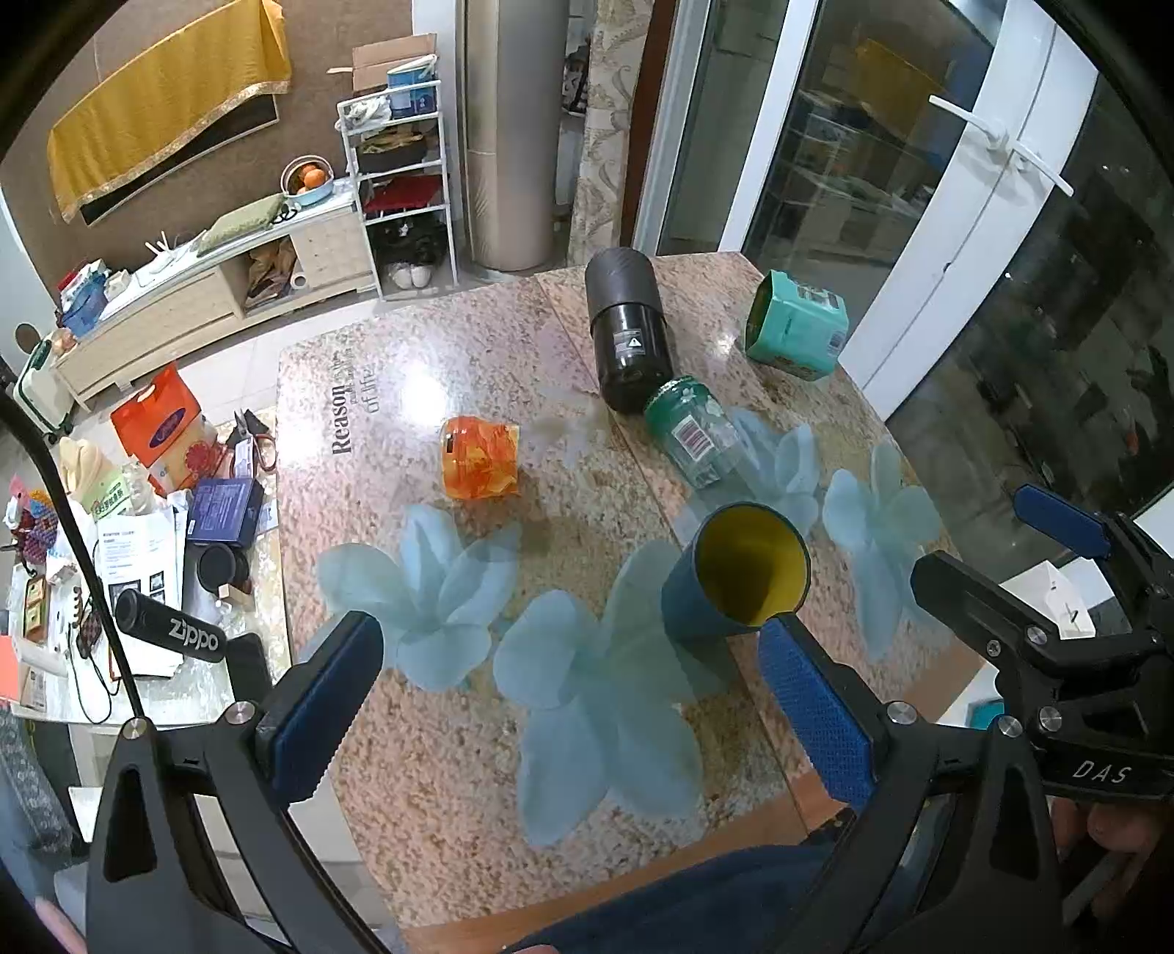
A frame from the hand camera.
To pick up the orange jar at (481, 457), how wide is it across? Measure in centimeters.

5.5 centimeters

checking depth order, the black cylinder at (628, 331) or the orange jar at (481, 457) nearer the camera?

The orange jar

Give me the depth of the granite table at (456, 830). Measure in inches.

9.5 inches

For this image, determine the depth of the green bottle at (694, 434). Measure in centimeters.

34.6 centimeters

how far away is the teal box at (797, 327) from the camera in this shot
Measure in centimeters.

39.6 centimeters

